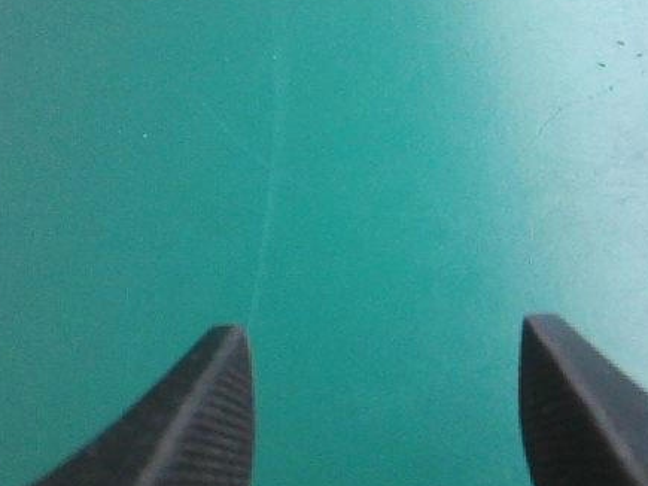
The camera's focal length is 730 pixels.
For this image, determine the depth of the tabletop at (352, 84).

The depth is 36.5 cm.

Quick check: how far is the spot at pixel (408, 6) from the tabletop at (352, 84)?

The distance is about 5.0 cm.

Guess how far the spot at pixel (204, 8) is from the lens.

Maybe 41.4 cm.

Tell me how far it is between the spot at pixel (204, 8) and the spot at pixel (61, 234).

Close to 14.7 cm.

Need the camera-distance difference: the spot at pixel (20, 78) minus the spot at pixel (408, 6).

It's 8.5 cm deeper.

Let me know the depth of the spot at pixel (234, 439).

Close to 11.0 cm.

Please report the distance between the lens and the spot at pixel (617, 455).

Close to 7.8 cm.

